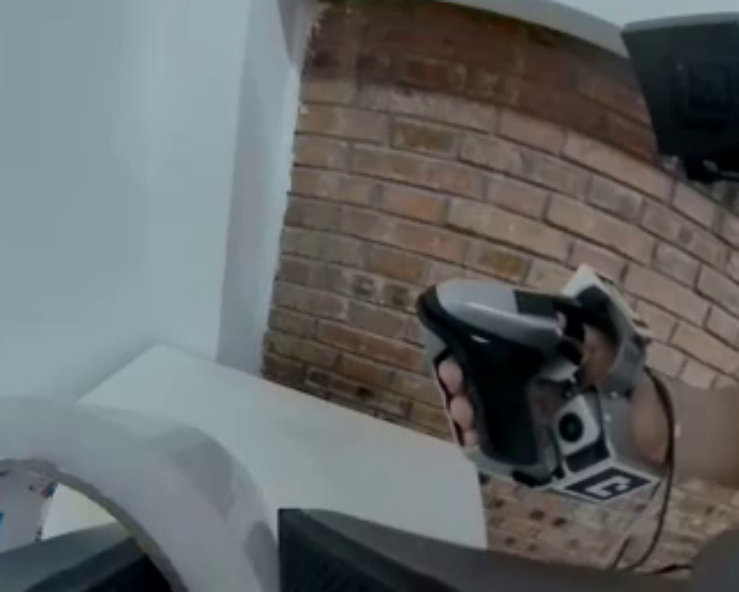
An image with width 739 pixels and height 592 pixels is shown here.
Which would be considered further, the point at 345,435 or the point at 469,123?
the point at 469,123

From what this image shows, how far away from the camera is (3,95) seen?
21.1 cm

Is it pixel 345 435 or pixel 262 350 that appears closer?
pixel 345 435

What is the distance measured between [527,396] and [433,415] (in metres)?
0.631

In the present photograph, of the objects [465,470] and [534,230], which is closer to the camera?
[465,470]

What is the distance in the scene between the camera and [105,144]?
1.259 ft

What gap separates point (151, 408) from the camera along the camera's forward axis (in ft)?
1.400

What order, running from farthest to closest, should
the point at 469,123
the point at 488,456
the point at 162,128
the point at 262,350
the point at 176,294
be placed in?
the point at 262,350, the point at 469,123, the point at 176,294, the point at 162,128, the point at 488,456

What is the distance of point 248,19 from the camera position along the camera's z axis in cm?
42.9

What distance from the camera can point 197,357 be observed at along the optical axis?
0.581 metres

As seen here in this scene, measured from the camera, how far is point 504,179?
67.0cm

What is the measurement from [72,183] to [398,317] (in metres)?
0.634

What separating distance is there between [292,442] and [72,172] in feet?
1.635

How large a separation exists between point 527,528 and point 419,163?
36.94 inches

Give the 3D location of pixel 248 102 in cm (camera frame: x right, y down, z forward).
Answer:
(-16.5, -30.5, 49.2)

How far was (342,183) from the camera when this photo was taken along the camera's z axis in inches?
27.12

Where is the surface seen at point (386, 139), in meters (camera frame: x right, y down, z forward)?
(0.044, -0.290, 0.663)

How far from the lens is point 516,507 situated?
2.799ft

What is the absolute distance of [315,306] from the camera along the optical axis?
0.761 meters

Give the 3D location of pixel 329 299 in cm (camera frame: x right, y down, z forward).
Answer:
(-8.4, 0.7, 75.4)

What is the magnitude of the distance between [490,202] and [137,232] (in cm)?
63.4

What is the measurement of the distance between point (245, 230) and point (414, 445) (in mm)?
465

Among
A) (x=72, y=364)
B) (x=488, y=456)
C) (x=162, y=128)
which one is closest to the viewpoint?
(x=488, y=456)
